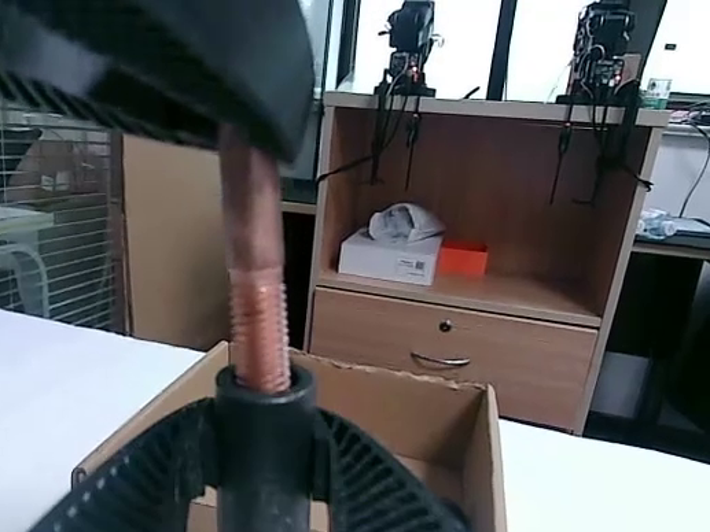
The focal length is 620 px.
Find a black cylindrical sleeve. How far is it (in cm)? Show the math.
Location: (264, 475)
Opposite edges: (219, 465), (311, 464)
Size in the image = √((311 - 219)² + (465 - 464)²) = 92 px
Actual size ≈ 1.8 cm
Distance from the camera = focal length · actual size / size in the image = 620 · 1.8 / 92 = 12.1 cm
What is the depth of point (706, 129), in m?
1.28
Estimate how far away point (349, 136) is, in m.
1.02
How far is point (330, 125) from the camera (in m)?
0.96
